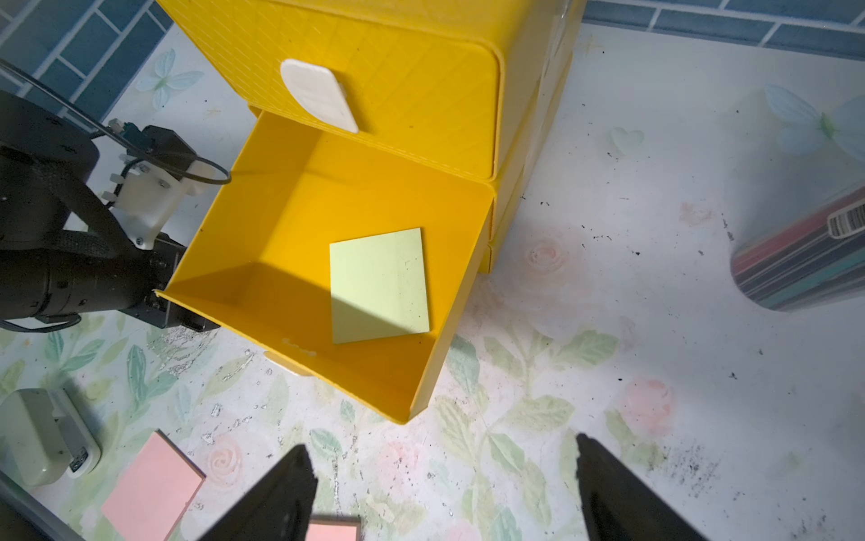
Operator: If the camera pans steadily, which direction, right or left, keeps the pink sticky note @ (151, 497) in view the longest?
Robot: left
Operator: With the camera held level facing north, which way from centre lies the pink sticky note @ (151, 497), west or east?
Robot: west
